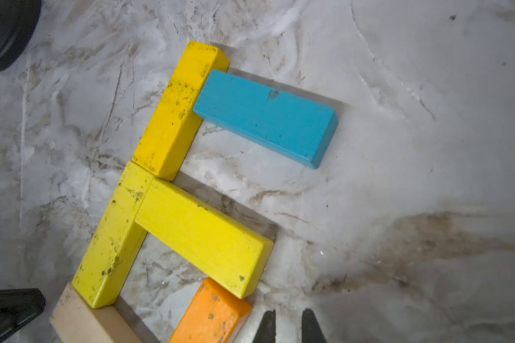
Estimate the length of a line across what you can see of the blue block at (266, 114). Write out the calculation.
True size: about 3.0 cm
Endpoints: (254, 141), (277, 90)
Size in the image = sqrt((277 - 254)^2 + (141 - 90)^2) = 56 px
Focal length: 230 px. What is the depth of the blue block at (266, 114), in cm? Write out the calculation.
Distance from the camera = focal length * true size / size in the image = 230 * 3.0 / 56 = 12.3 cm
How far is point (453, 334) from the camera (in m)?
0.10
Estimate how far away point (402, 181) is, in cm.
11.2
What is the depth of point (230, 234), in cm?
12.1
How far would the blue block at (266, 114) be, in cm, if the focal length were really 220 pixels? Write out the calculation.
Distance from the camera = focal length * true size / size in the image = 220 * 3.0 / 56 = 11.8 cm
